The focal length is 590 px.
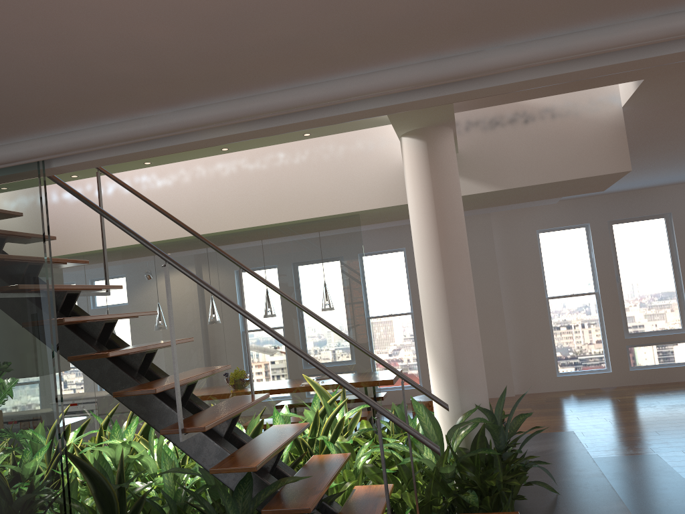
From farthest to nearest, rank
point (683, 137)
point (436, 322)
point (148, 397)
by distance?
point (683, 137) > point (436, 322) > point (148, 397)

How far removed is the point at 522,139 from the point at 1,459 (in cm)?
357

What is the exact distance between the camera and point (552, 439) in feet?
15.1

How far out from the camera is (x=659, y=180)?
7680mm

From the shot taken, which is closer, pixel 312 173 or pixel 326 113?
pixel 326 113

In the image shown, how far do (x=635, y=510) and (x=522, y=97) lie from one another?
2597 millimetres

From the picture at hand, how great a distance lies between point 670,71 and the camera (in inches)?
134

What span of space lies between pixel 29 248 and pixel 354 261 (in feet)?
8.51

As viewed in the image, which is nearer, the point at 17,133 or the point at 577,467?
the point at 17,133

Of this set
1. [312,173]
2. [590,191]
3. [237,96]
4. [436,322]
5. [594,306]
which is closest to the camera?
[237,96]

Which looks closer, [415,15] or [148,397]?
[415,15]

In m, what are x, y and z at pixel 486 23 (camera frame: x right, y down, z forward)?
(0.41, -0.66, 1.69)

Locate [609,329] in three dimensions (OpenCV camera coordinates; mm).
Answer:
(3776, 1025, 8382)

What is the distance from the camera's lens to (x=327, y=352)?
4.54m

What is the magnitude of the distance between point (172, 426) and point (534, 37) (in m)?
1.98

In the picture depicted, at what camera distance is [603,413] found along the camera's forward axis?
682cm

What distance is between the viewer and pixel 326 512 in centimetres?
267

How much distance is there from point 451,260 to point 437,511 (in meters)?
1.35

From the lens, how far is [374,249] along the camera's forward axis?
9166 millimetres

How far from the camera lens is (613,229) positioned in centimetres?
849

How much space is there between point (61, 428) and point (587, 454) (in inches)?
134

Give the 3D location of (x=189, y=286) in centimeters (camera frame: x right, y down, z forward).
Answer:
(-124, 24, 481)

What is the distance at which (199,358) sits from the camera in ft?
15.6
